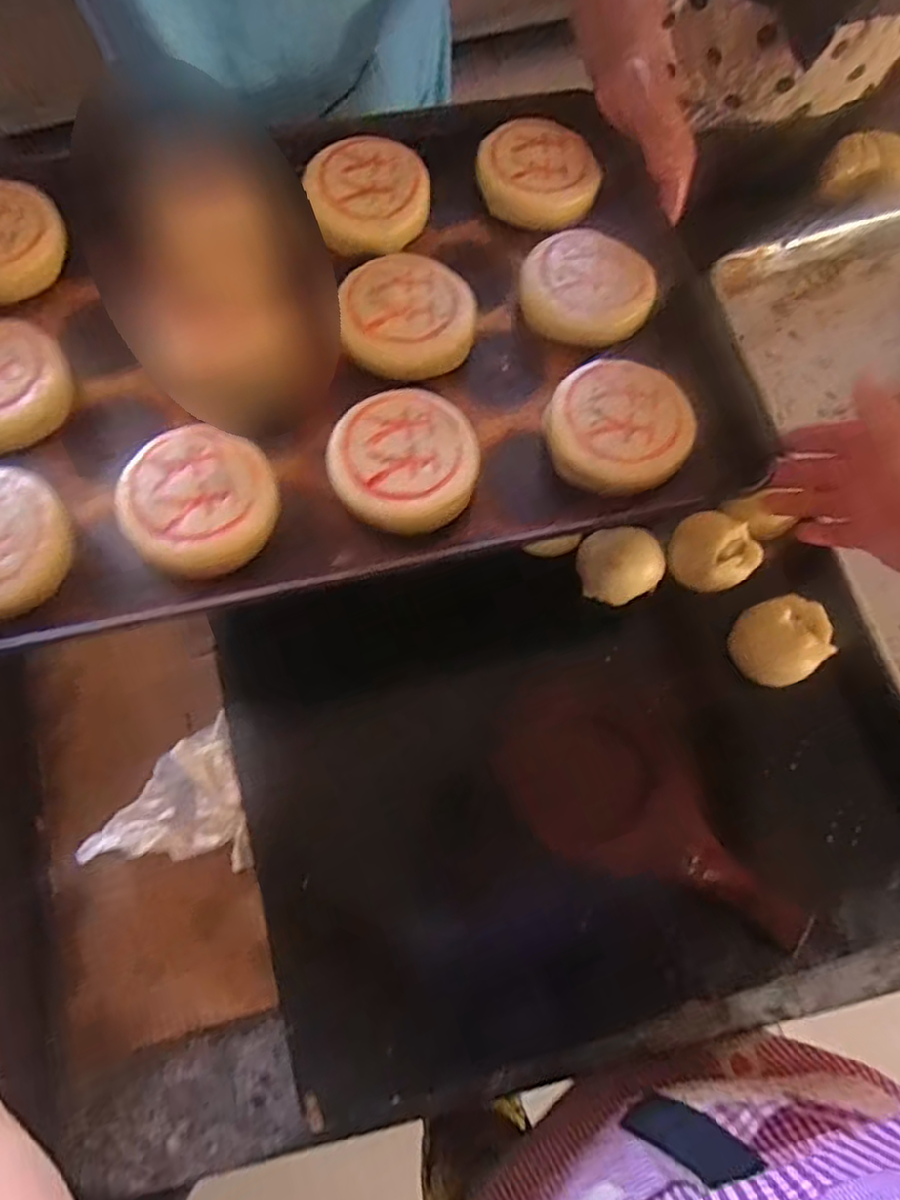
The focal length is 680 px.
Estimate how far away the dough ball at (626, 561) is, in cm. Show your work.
Edges: (575, 566), (665, 566)
Physical span ~ 8.3 cm
Span in the image = 665 - 575 = 90 px
Distance from the camera = focal length * physical span / span in the image = 680 * 8.3 / 90 = 62.7 cm
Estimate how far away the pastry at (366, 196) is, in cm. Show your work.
Edges: (302, 186), (431, 186)
Physical span ~ 10.1 cm
Span in the image = 431 - 302 = 129 px
Distance from the camera = focal length * physical span / span in the image = 680 * 10.1 / 129 = 53.2 cm
